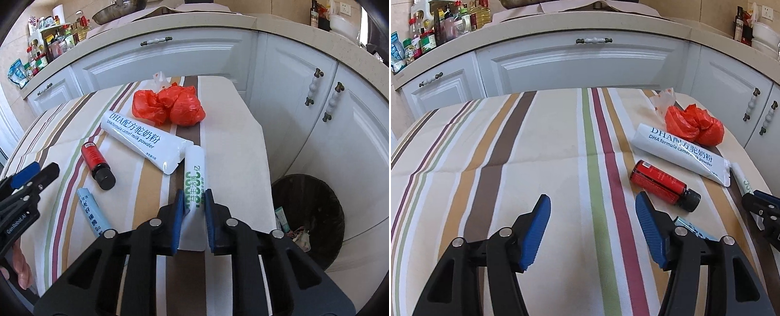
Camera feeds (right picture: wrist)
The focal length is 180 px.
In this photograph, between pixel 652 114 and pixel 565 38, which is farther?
pixel 565 38

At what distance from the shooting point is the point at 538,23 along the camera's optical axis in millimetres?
388

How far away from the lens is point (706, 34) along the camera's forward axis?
0.389 m

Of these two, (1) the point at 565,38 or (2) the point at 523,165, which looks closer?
(2) the point at 523,165

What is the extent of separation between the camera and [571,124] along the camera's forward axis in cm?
25.0

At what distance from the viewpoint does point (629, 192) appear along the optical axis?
6.40 inches

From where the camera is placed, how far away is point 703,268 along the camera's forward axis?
99 mm

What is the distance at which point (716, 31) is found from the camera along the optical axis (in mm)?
500

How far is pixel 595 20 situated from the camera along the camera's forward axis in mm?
413

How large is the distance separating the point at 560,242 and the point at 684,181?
140 mm

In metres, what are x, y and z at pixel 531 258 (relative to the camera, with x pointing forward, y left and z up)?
(0.074, 0.027, -0.050)

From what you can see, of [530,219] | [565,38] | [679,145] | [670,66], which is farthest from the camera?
[670,66]

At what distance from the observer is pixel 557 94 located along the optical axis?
32.8 centimetres

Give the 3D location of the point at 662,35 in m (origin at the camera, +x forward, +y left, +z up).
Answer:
(0.481, -0.276, 0.449)

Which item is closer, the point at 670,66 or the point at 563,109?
the point at 563,109

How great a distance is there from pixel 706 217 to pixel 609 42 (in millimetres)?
567

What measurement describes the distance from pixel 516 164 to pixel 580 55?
1.535 feet

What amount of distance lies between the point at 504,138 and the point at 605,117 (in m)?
0.152

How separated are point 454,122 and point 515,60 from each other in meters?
0.306

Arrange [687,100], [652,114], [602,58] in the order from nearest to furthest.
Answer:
[652,114] < [687,100] < [602,58]

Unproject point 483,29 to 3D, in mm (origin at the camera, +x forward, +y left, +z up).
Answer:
(350, 310, 380)

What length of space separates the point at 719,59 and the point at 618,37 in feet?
1.225

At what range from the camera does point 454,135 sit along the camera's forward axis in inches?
9.70
